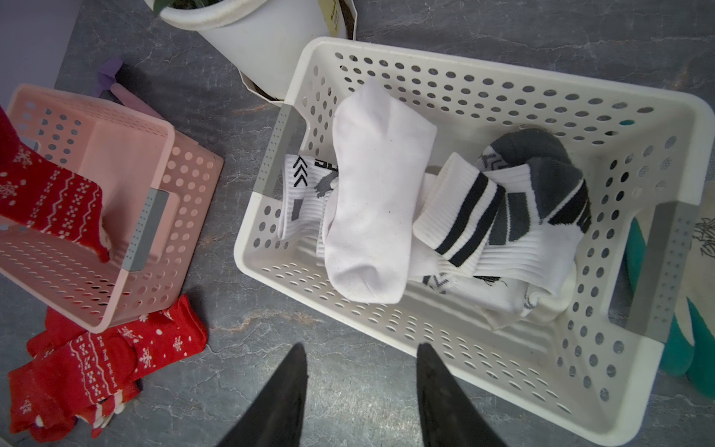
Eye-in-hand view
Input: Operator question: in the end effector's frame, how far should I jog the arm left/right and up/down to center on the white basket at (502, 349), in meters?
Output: 0.128 meters to the right, 0.113 meters down.
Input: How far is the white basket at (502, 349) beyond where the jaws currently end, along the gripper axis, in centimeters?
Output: 9.2 centimeters.
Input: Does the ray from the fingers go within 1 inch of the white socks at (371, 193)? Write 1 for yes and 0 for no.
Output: 1
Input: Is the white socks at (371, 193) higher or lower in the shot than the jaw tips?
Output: Higher.
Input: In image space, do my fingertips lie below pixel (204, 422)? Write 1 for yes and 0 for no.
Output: 0.
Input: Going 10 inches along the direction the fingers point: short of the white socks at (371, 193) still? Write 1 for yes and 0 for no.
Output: 0
